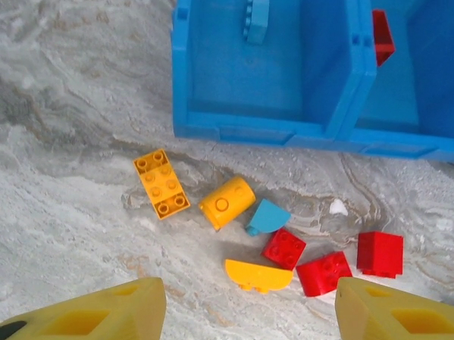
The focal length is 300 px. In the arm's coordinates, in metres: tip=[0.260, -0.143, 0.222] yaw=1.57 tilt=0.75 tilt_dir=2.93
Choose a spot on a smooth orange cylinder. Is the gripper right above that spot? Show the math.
Smooth orange cylinder: at (235, 197)
Where the gripper would land: (210, 278)
Offset right in the image ~ 0.019 m
Offset up in the image ~ 0.074 m
Image right, in the arm's axes = (cos(yaw), sin(yaw)) = (cos(1.57), sin(1.57)) = (0.001, 1.000)
Image up, in the arm's axes = (-sin(yaw), cos(yaw)) = (-1.000, 0.001)
Move = offset right * image right + offset up * image up = 0.019 * (0.001, 1.000) + 0.074 * (-1.000, 0.001) = (-0.074, 0.019) m
New position = tip + move = (0.260, -0.143) + (-0.074, 0.019) = (0.186, -0.124) m
Distance to move = sqrt((-0.074)**2 + 0.019**2) = 0.076 m
Lined up (within 0.02 m)? 0.076 >= 0.02, so no
